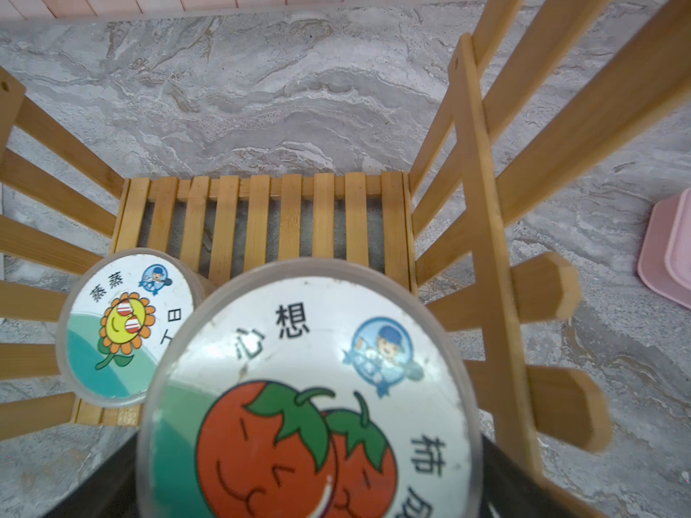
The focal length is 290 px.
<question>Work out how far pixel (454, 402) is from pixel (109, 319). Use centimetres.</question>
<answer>18.0 centimetres</answer>
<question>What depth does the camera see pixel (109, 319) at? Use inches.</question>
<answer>6.0 inches</answer>
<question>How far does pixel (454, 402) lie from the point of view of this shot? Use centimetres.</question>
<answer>8.0 centimetres</answer>
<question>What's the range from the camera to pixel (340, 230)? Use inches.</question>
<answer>11.2 inches</answer>
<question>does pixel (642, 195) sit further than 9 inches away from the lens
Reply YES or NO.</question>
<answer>YES</answer>
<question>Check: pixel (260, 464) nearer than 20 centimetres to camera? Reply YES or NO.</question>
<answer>YES</answer>
